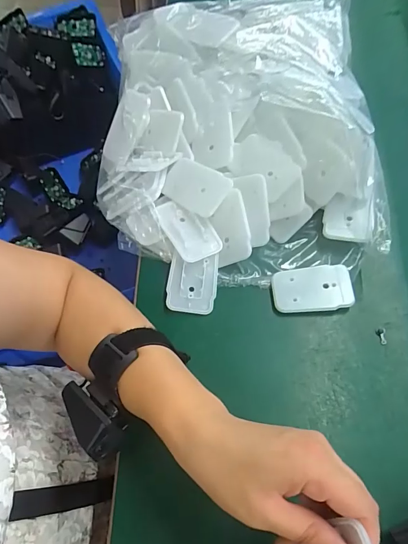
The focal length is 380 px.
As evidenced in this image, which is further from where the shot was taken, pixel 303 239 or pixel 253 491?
pixel 303 239

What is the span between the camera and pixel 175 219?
0.381 meters

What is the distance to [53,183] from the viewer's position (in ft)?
2.303

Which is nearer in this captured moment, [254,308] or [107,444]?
[107,444]

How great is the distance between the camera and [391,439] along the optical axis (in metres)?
0.284

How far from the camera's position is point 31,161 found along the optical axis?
2.407 ft

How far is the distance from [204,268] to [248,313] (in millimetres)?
59

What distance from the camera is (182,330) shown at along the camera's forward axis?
1.122 feet

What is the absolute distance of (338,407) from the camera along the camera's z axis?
0.301 meters

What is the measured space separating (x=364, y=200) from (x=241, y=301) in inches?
5.56

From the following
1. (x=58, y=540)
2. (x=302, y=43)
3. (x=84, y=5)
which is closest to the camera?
(x=58, y=540)

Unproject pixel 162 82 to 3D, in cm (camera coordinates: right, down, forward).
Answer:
(-4.6, -18.9, 44.2)

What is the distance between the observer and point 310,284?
1.153 feet

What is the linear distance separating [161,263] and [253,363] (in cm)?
13.6

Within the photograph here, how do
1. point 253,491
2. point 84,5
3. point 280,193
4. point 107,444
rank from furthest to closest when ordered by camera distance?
point 84,5, point 280,193, point 107,444, point 253,491

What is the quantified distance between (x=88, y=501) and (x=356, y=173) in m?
0.391

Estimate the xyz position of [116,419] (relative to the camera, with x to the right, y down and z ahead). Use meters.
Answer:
(-0.065, 0.110, 0.257)

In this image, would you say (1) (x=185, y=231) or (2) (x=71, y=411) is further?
(1) (x=185, y=231)

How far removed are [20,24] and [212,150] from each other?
53.5 centimetres

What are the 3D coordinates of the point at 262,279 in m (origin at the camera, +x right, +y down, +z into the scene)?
(0.054, 0.011, 0.364)

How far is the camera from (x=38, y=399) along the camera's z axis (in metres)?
0.389

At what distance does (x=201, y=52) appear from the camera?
433mm

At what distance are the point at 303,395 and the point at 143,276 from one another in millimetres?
193
